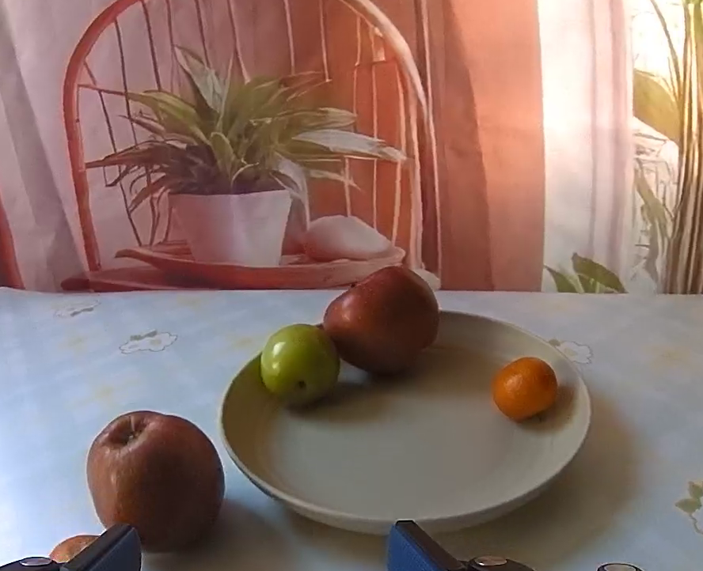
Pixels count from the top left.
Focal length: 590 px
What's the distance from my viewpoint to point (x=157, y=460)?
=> Approximately 8.8 inches
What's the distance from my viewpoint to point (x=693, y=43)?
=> Approximately 18.5 inches
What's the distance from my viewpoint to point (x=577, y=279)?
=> Approximately 23.6 inches
